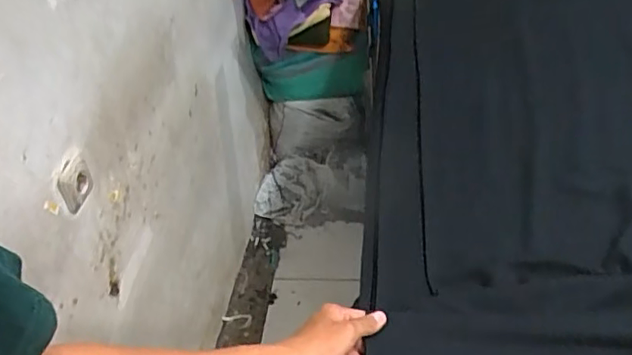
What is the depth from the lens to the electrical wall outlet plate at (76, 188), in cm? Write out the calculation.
Edges: (74, 156), (74, 214)
Physical span across the view: about 9.9 cm
Span in pixels = 214 - 156 = 58 px
Focal length: about 580 px
Depth = focal length * physical span / span in pixels = 580 * 9.9 / 58 = 99.0 cm
